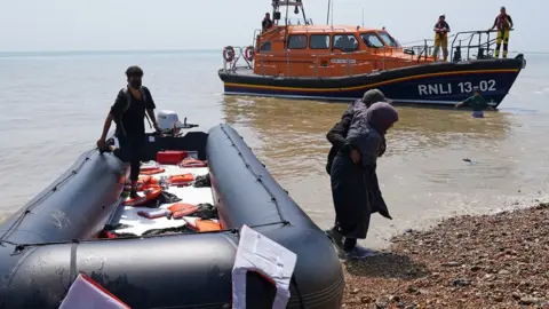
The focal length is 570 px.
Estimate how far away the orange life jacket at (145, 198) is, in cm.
434.8
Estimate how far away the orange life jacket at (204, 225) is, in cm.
370.1
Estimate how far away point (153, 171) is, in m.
5.395
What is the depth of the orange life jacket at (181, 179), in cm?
500.0
